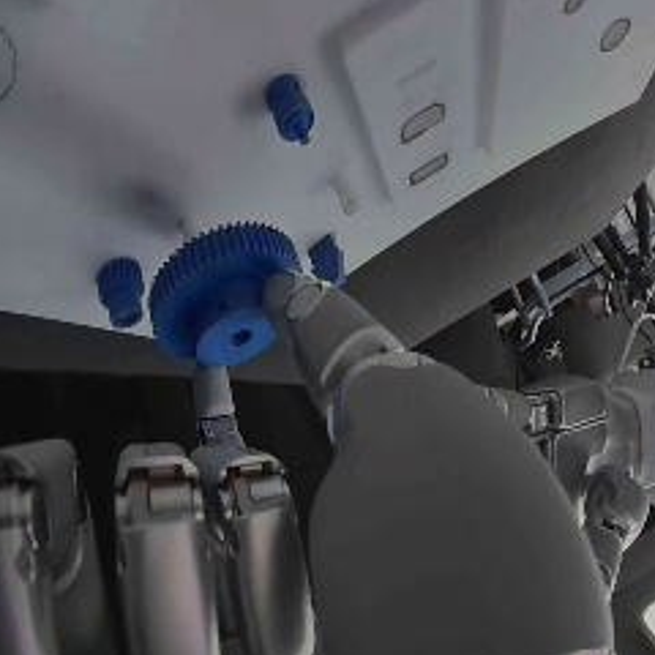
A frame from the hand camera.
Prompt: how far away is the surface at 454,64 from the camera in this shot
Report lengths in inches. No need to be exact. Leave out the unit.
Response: 5

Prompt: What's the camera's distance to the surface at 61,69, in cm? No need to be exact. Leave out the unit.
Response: 8

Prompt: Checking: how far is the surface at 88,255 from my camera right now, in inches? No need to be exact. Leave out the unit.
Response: 5

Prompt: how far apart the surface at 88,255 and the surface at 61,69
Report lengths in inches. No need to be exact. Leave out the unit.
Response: 3

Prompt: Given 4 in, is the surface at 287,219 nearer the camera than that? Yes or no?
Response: No

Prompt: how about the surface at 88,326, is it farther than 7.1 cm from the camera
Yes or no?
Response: Yes

